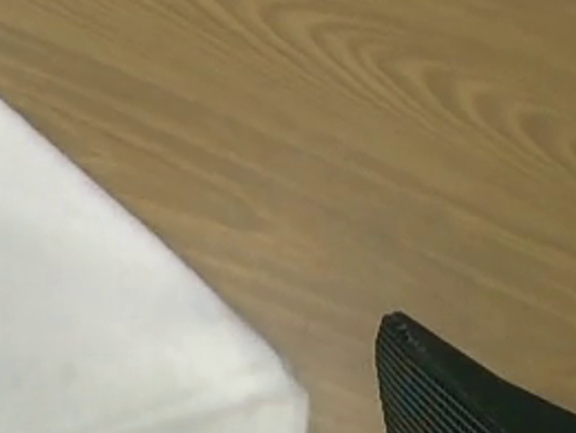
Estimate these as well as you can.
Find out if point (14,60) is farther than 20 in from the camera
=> nope
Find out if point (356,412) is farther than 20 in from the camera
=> nope
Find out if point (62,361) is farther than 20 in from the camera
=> nope
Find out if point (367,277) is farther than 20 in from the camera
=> nope
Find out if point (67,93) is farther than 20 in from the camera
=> nope
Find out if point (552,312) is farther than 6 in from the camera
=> yep
